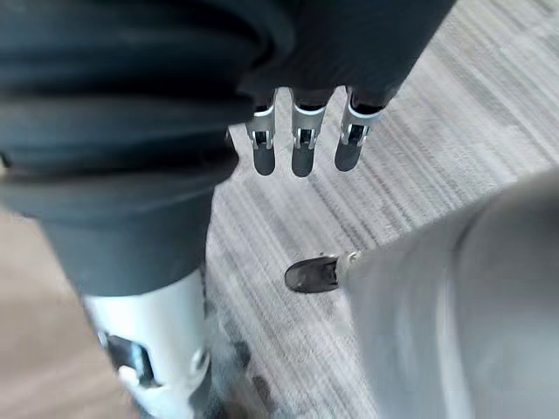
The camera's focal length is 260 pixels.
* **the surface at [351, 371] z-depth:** 47.6 centimetres
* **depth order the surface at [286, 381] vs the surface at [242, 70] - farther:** the surface at [286, 381]
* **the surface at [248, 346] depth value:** 50.5 centimetres
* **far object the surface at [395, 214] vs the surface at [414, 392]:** the surface at [395, 214]
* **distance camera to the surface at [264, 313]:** 51.3 centimetres
